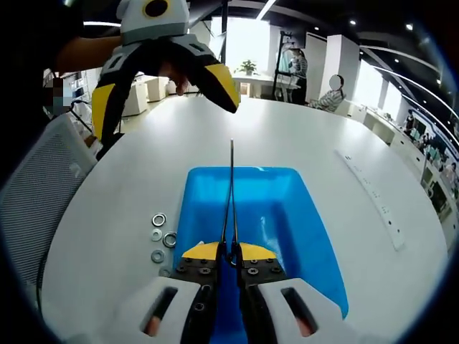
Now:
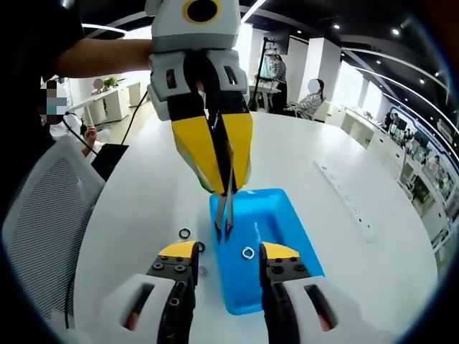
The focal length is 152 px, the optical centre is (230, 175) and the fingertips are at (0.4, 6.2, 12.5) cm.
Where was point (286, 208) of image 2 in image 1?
[299, 194]
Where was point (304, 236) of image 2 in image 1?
[321, 230]
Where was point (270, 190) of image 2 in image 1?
[282, 170]
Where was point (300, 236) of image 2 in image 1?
[316, 229]
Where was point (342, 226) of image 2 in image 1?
[369, 226]
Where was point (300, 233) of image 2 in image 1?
[316, 226]
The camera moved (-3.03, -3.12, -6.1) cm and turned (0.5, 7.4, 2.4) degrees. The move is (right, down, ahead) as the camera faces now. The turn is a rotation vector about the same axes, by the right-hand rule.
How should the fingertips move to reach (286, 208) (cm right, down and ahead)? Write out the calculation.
In image 1: (299, 194)
Lens distortion: too large to triangulate
Depth by eye: about 22.4 cm
Right of the camera: about 8.8 cm
Down from the camera: about 5.2 cm
Offset = (right, down, depth) - fingertips = (8.8, 5.2, 22.4) - (0.4, 6.2, 12.5) = (8.4, -1.0, 9.9) cm
Would the fingertips close on that exact spot? no
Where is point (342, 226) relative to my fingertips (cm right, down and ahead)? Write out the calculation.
In image 1: (369, 226)
Lens distortion: too large to triangulate
Depth by eye: about 24.6 cm
Right of the camera: about 23.9 cm
Down from the camera: about 10.9 cm
Offset = (right, down, depth) - fingertips = (23.9, 10.9, 24.6) - (0.4, 6.2, 12.5) = (23.5, 4.7, 12.1) cm
Would the fingertips close on that exact spot? no
